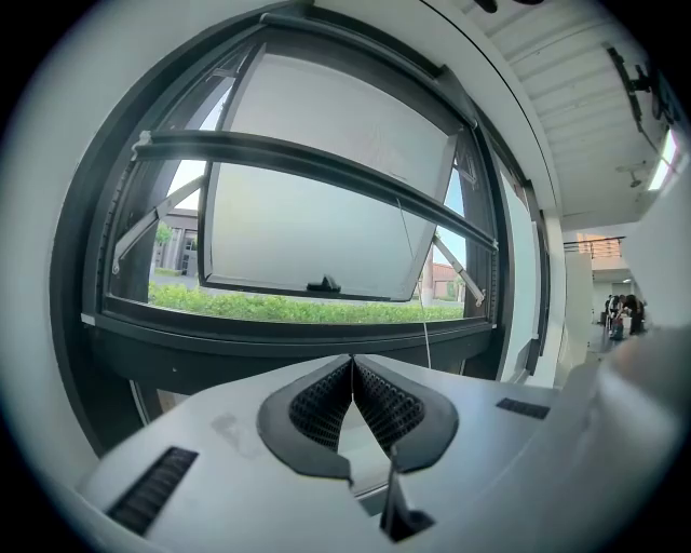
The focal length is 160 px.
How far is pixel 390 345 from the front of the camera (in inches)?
8.52

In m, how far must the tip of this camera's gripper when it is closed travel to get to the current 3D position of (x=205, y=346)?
0.153

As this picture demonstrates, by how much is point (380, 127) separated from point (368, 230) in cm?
36.0

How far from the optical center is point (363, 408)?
3.40 inches

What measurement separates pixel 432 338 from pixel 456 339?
9.0 cm

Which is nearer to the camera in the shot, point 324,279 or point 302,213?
point 302,213

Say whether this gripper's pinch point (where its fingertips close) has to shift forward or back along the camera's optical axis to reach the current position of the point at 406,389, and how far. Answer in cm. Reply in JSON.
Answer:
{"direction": "back", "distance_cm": 5.2}

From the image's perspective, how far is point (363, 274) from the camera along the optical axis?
601mm

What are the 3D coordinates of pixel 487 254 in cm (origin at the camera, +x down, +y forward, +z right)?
(-6.6, 41.3, 42.3)

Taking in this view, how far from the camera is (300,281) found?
1.716 ft

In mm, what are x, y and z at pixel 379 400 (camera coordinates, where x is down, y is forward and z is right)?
(64, 72, 15)

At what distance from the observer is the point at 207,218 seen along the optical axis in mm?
347

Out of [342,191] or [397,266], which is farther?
[397,266]

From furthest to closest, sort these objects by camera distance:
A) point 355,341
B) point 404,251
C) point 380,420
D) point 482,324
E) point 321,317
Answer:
point 321,317 → point 404,251 → point 482,324 → point 355,341 → point 380,420

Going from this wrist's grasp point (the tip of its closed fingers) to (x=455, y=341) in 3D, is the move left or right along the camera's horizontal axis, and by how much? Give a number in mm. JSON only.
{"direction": "right", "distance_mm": 212}

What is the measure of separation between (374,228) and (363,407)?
0.536m

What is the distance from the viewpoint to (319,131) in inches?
14.96

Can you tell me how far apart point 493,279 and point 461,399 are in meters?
0.513

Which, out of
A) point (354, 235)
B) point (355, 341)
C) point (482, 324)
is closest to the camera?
point (355, 341)

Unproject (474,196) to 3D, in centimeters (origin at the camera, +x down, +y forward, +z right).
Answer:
(-28.2, 46.0, 44.0)

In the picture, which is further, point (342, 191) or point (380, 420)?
point (342, 191)

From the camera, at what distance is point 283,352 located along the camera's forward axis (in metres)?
0.161

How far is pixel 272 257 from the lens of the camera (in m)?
0.468

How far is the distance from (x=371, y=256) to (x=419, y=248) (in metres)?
0.227

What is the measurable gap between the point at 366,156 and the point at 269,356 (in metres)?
0.576

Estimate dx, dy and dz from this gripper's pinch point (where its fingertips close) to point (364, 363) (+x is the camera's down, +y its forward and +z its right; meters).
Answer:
(-0.001, -0.019, 0.001)

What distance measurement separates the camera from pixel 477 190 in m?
0.443
